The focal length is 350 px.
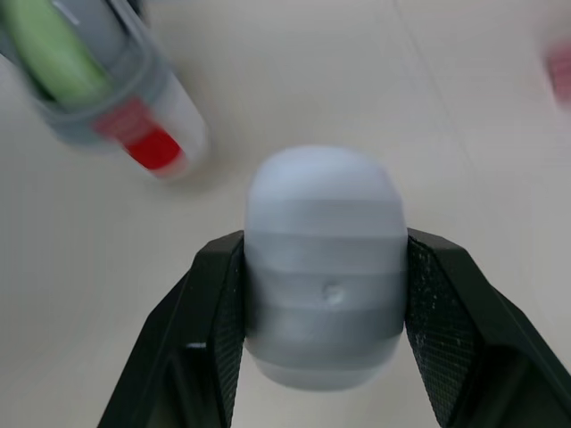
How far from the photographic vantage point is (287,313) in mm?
78

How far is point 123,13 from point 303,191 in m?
0.096

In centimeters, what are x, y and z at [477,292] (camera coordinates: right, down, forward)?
(3.5, 1.4, 6.3)

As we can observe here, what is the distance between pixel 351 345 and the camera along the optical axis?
0.079 metres

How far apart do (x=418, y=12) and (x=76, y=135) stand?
19.4 centimetres

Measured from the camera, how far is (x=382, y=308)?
0.260 ft

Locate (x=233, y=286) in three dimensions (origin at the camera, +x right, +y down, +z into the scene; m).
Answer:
(-0.012, 0.015, 0.074)

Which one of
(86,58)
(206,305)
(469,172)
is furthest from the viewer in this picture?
(469,172)

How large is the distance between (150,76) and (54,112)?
0.034 meters

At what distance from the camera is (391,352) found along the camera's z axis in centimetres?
8.4

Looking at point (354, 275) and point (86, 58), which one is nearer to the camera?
point (354, 275)

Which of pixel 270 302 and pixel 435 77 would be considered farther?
pixel 435 77

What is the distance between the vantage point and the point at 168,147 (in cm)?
14.8

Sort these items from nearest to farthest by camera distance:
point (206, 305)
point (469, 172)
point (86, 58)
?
point (206, 305)
point (86, 58)
point (469, 172)

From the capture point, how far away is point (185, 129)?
0.150m

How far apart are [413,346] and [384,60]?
0.540 ft

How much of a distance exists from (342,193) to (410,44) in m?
0.160

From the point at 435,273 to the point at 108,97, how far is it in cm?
11.4

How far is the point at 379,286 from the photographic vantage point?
0.259ft

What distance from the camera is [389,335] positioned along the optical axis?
82mm

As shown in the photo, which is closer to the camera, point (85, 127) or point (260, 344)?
point (260, 344)

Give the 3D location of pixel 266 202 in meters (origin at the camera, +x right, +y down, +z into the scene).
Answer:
(-0.005, -0.003, 0.082)

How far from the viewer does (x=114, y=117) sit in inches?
4.78
